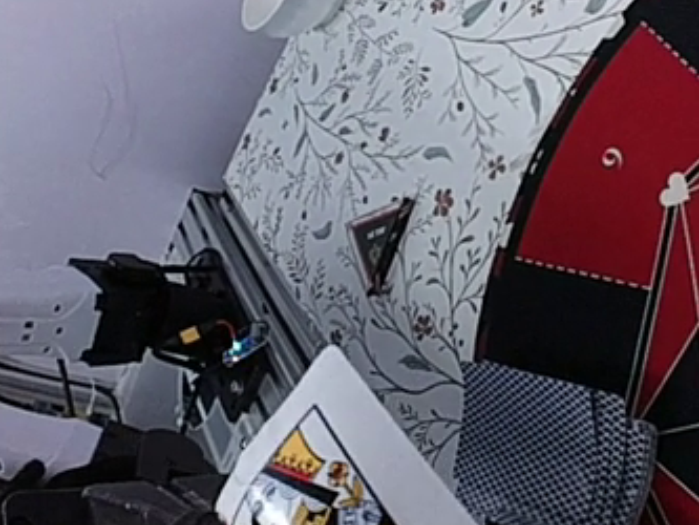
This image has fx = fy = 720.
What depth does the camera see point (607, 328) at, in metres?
That's 0.312 metres.
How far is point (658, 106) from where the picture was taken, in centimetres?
About 31.2 centimetres from the camera.
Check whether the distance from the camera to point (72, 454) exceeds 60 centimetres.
No.
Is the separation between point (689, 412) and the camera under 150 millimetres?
No.
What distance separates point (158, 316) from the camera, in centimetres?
58.9 centimetres, roughly.
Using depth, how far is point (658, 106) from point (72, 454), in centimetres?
Around 32.3 centimetres.
